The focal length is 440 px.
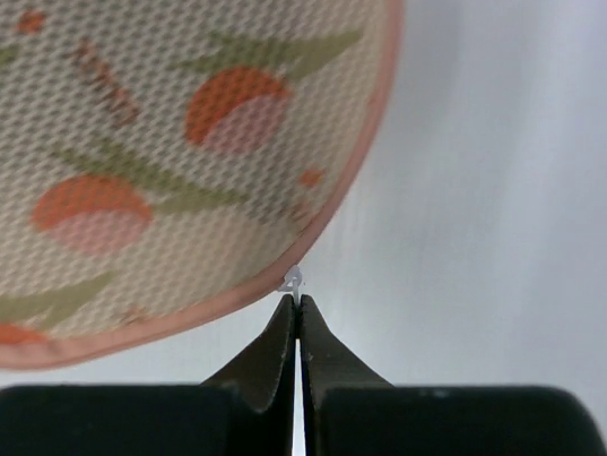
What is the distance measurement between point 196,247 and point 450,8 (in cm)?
13.5

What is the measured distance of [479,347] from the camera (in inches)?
8.62

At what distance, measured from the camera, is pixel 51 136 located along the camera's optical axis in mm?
124

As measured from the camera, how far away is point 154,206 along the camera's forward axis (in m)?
0.13

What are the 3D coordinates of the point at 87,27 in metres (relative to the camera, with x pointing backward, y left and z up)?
(-0.123, 0.060, 0.056)

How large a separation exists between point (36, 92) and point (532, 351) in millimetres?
238

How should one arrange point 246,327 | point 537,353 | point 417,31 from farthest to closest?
point 537,353
point 246,327
point 417,31

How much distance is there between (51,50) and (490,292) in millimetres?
199

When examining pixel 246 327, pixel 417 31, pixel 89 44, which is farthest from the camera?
pixel 246 327

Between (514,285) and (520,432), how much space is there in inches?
7.85

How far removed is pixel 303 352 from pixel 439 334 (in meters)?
0.14

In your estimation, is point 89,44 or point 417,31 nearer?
point 89,44

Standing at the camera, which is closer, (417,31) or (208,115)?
(208,115)

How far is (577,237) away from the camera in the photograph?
0.681ft

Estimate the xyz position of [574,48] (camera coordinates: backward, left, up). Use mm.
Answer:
(-184, -112, 74)

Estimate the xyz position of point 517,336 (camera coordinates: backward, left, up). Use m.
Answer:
(-0.219, -0.107, -0.055)

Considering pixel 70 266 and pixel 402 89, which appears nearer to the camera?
pixel 70 266

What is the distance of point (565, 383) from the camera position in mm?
230

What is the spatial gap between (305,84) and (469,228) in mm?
110

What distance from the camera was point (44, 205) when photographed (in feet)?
0.41

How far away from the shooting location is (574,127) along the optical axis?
193mm

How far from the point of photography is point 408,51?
17.8cm

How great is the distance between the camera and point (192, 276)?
0.452 ft
